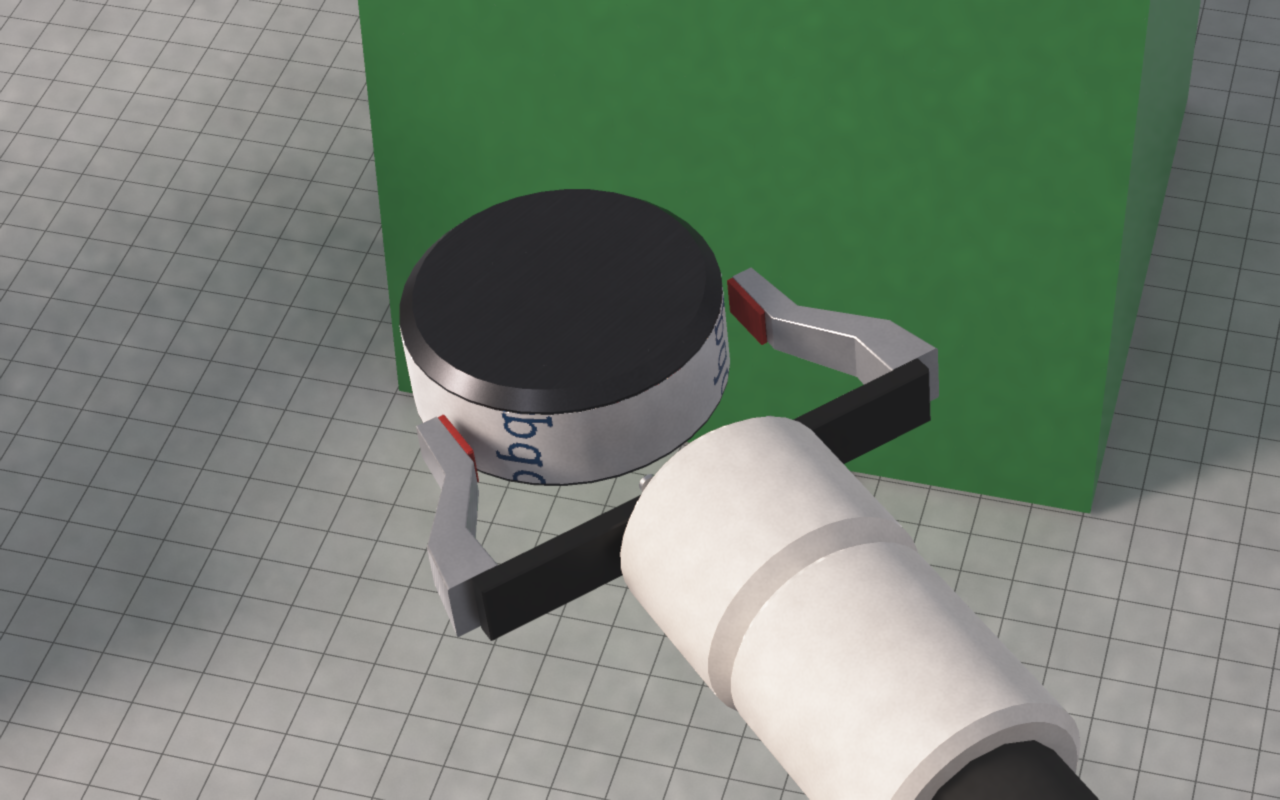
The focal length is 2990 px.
Q: Can you measure the can near (x=567, y=335) to the spot at pixel (x=619, y=323)?
1) 14 millimeters
2) 24 millimeters
A: 1
Q: Can you measure the spot at pixel (x=118, y=177) to the spot at pixel (x=961, y=62)?
1) 1431 millimeters
2) 2924 millimeters
3) 700 millimeters
4) 343 millimeters
A: 3
Q: Can you measure the spot at pixel (x=1085, y=761) to the spot at pixel (x=826, y=265)?
1) 664 millimeters
2) 316 millimeters
A: 2
Q: Can you measure the spot at pixel (x=719, y=394) to the spot at pixel (x=695, y=637)?
1) 66 millimeters
2) 151 millimeters
3) 100 millimeters
A: 3
Q: At what distance from the camera does the can near (x=567, y=335) appear?
1) 1613 millimeters
2) 765 millimeters
A: 2
